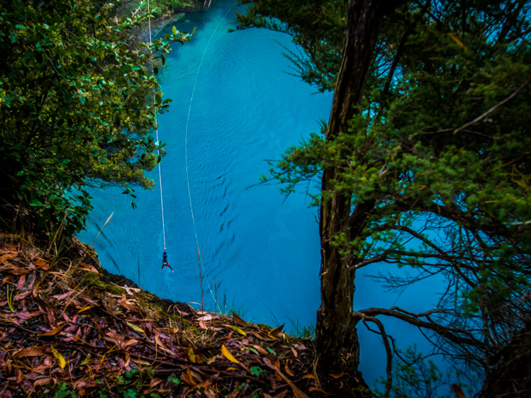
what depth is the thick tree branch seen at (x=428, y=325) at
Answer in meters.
2.37 metres

